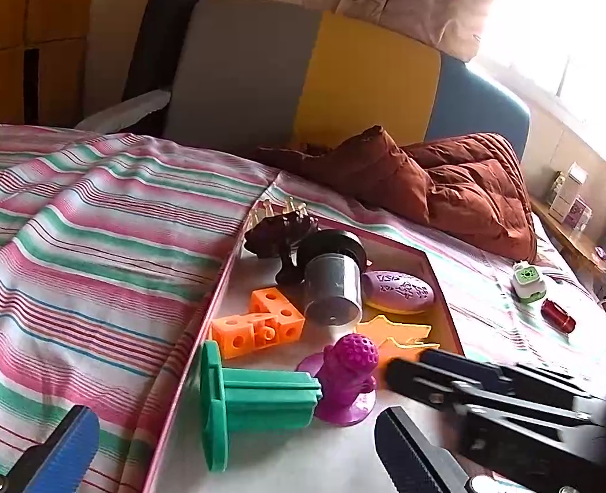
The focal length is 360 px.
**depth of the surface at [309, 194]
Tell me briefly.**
Somewhere near 48.7 centimeters.

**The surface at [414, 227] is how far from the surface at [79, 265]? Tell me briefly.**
Best guess: 43.6 centimeters.

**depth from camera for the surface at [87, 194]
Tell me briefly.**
Somewhere near 34.3 centimeters.

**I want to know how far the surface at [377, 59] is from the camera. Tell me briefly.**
It's 94.3 centimeters away.

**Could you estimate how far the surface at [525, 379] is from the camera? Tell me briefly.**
That's 16.4 centimeters.

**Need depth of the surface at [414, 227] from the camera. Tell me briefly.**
Depth: 51.0 centimeters.

